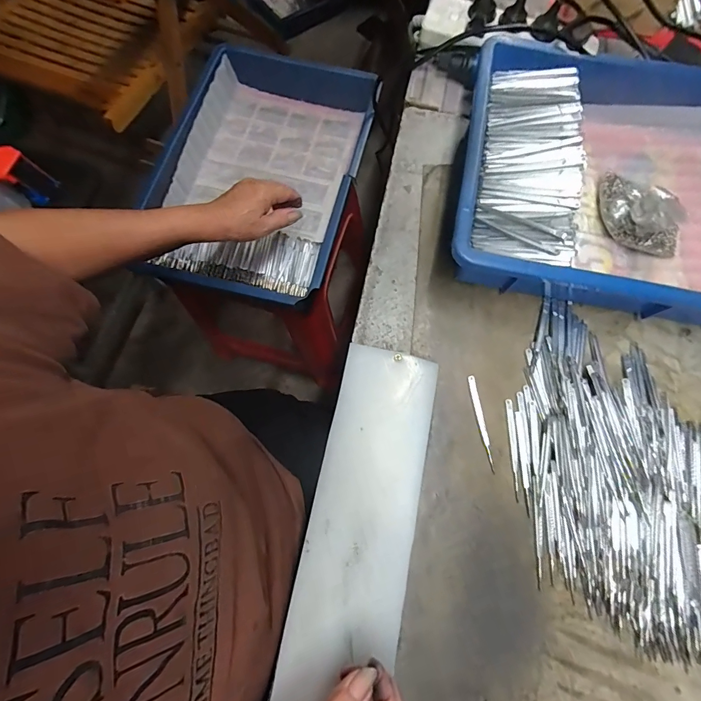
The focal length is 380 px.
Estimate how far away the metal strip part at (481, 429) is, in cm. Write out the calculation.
Edges: (469, 375), (493, 472)
Actual size: about 9.9 cm
Size in the image = sqrt((493 - 469)^2 + (472 - 375)^2) = 100 px
Distance = focal length * actual size / size in the image = 380 * 9.9 / 100 = 37.6 cm
